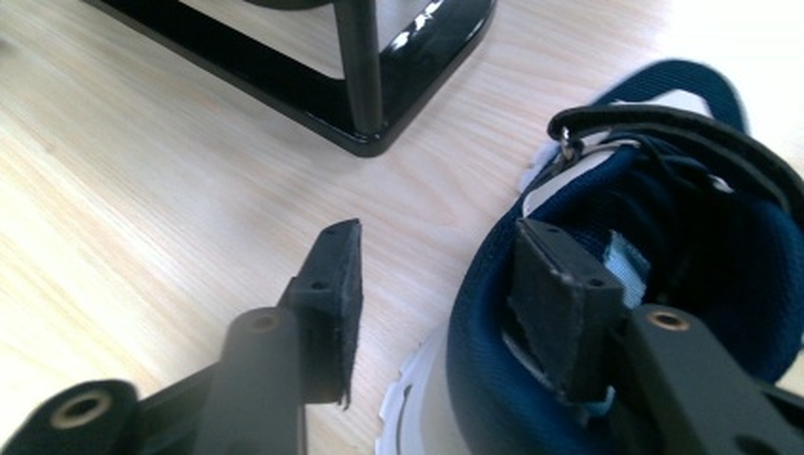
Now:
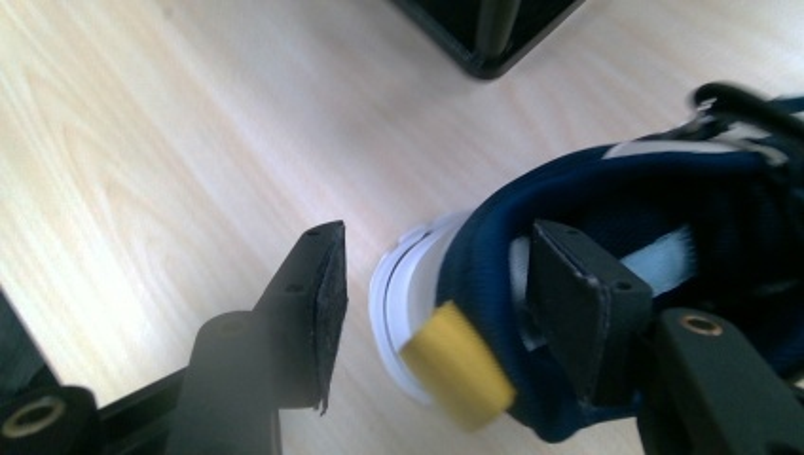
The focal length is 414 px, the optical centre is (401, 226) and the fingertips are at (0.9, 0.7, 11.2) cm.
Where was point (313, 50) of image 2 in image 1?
[204, 158]
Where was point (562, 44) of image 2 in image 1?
[434, 116]
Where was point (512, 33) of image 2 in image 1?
[384, 112]
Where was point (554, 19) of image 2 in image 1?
[420, 97]
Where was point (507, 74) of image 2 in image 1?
[392, 147]
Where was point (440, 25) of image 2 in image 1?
[319, 118]
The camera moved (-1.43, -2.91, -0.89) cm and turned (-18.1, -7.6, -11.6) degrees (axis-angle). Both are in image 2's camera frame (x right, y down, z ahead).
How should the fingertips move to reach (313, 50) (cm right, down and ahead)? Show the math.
In image 1: (204, 158)
Lens distortion: small
Without the rotation = (204, 158) rotated by (18.1, 7.6, 11.6) degrees = (281, -18)
Shift in y = -18 - 50 = -68 px
Pixels from centre = -18 - 226 = -244 px
Depth = (focal length * move down - pixels from centre * move ahead) / shift = (414 * (-2.91) - (-244) * (-0.89)) / (-68) = (-1204.74 - 217.16) / (-68) = -1421.9 / (-68) = 20.9 cm
Right of the camera = (x - centre x) * depth / focal length = (313 - 401) * 20.9 / 414 = -4.4 cm
Down from the camera = (y - centre y) * depth / focal length = (50 - 226) * 20.9 / 414 = -8.9 cm
From the fingertips = (right, down, depth) - fingertips = (-4.4, -8.9, 20.9) - (0.9, 0.7, 11.2) = (-5.3, -9.6, 9.7) cm
Would closing now pinch that exact spot? no
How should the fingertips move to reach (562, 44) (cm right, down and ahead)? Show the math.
In image 1: (434, 116)
Lens distortion: small
Without the rotation = (434, 116) rotated by (18.1, 7.6, 11.6) degrees = (540, -30)
Shift in y = -30 - 44 = -74 px
Pixels from centre = -30 - 226 = -256 px
Depth = (focal length * move down - pixels from centre * move ahead) / shift = (414 * (-2.91) - (-256) * (-0.89)) / (-74) = (-1204.74 - 227.84) / (-74) = -1432.58 / (-74) = 19.4 cm
Right of the camera = (x - centre x) * depth / focal length = (562 - 401) * 19.4 / 414 = 7.5 cm
Down from the camera = (y - centre y) * depth / focal length = (44 - 226) * 19.4 / 414 = -8.5 cm
From the fingertips = (right, down, depth) - fingertips = (7.5, -8.5, 19.4) - (0.9, 0.7, 11.2) = (6.6, -9.2, 8.2) cm
Would closing now pinch that exact spot? no
